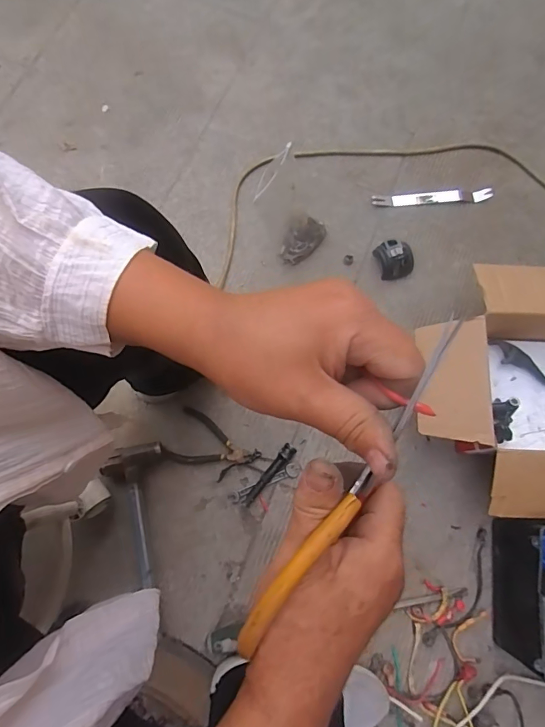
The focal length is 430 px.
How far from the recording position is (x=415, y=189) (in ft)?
2.99

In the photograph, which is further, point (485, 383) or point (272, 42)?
point (272, 42)

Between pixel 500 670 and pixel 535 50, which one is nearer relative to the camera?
pixel 500 670

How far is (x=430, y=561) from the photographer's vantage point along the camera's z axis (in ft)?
2.39

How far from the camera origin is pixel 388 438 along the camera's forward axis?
195mm

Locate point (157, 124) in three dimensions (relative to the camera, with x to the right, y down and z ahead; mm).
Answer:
(-261, -541, 978)

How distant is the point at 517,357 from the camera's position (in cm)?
79.9

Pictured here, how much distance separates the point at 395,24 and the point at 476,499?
109.0 centimetres

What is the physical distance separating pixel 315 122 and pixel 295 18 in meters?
0.33

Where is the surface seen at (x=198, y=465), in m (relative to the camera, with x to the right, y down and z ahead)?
(-0.127, 0.176, 0.744)

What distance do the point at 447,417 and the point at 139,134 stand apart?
2.902 ft

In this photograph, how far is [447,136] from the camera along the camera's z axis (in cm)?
95.3

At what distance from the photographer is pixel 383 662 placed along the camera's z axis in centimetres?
68.7

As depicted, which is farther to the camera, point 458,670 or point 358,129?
point 358,129

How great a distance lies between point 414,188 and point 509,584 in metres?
0.77

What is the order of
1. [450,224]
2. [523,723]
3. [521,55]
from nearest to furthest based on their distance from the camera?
[523,723] < [450,224] < [521,55]

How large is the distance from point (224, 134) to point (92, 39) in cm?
50.2

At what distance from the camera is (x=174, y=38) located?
3.395 ft

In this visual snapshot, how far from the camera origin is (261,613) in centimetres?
19.9

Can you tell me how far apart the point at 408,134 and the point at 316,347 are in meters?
0.95

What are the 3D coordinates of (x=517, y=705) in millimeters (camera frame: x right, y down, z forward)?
(383, 534, 675)

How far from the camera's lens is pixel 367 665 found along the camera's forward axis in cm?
68.3

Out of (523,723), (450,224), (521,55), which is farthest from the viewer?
(521,55)
